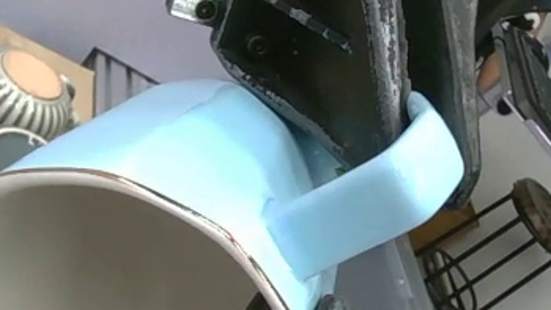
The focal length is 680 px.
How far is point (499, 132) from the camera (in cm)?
296.5
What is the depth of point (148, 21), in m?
0.822
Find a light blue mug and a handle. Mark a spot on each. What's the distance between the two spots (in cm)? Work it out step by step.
Light blue mug: pixel (82, 279), depth ~ 16.2 cm
Handle: pixel (392, 192), depth ~ 12.8 cm
Difference across the image ~ 7.5 cm
Depth difference = 16.2 - 12.8 = 3.4 cm
Straight-line distance = sqrt(difference across the image**2 + depth difference**2) = sqrt(7.5**2 + 3.4**2) = 8.2 cm
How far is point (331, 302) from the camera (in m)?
0.132
